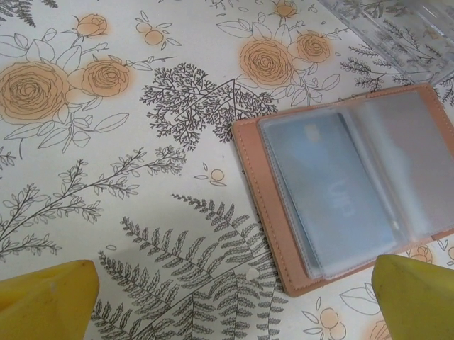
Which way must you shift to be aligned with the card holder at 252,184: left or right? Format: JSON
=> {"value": "right"}
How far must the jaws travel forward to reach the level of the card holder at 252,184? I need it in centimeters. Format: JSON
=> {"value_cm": 7.1}
